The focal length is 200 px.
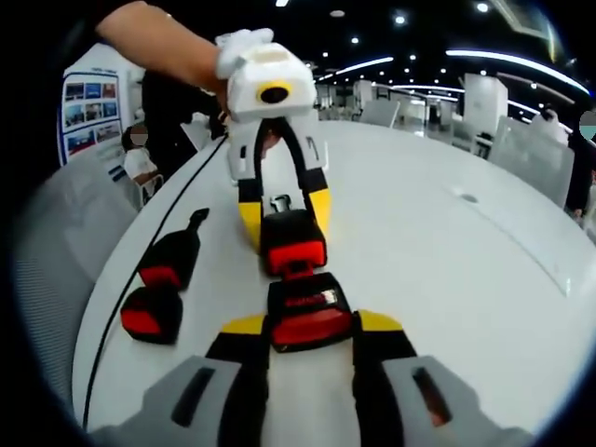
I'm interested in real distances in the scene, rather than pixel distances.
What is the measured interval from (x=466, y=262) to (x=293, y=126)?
0.720ft

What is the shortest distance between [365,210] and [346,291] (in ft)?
0.421

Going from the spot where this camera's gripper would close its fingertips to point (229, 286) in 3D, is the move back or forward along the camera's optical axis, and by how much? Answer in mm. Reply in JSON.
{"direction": "forward", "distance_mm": 31}

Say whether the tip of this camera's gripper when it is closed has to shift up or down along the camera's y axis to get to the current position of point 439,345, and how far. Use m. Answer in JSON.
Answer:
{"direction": "down", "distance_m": 0.019}

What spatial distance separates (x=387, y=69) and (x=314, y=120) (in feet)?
21.851

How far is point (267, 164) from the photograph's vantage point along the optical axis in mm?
449

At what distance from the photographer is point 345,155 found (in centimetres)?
48.0

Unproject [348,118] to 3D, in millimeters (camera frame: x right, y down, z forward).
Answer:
(1276, -3177, 4947)

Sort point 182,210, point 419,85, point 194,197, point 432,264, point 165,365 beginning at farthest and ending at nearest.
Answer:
point 419,85
point 194,197
point 182,210
point 432,264
point 165,365

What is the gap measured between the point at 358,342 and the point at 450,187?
0.362 metres

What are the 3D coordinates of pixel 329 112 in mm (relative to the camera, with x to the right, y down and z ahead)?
(748, -3525, 5175)

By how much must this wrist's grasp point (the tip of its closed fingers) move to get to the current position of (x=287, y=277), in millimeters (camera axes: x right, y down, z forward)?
(-17, -25, 23)

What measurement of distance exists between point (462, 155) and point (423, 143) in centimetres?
18.1

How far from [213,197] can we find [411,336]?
0.333 metres

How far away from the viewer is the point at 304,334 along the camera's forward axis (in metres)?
0.100

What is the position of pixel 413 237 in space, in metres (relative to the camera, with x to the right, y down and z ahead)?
(0.119, 0.009, 0.193)

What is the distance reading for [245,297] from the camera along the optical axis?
0.146 metres

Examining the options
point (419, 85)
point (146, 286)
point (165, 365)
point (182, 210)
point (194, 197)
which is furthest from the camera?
point (419, 85)

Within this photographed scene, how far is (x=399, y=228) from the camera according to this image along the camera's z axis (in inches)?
8.16

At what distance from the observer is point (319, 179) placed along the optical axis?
18.0 cm

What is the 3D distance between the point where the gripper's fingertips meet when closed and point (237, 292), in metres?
0.064

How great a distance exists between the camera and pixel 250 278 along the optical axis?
0.532 ft

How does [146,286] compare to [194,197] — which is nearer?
[146,286]

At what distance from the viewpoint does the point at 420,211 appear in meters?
0.234

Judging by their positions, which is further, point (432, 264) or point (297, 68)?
point (432, 264)

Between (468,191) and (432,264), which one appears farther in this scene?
(468,191)

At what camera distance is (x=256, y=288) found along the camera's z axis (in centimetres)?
15.4
